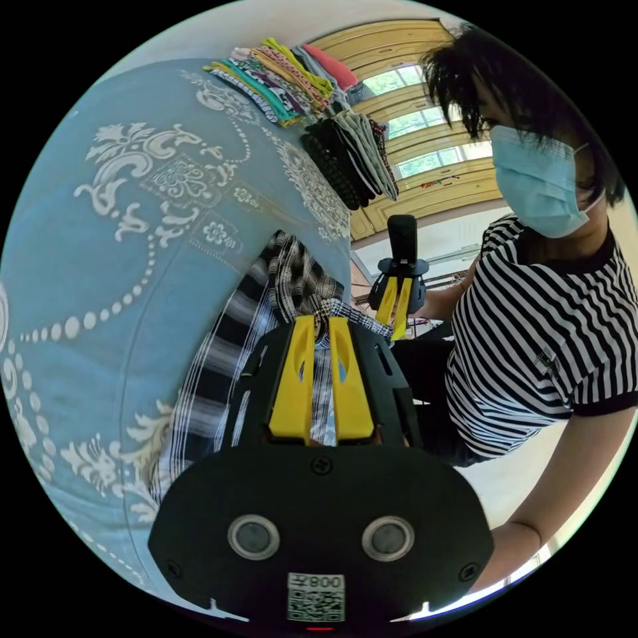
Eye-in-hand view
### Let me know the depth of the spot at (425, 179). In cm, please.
103.4 centimetres from the camera.

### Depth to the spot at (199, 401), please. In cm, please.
The spot at (199, 401) sits about 15.2 centimetres away.

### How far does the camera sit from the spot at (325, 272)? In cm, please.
Estimated at 40.3 centimetres.

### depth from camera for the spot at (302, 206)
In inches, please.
Around 14.9 inches.

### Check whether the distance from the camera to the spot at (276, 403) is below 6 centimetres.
No.

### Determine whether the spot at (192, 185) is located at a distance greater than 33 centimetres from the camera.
No.

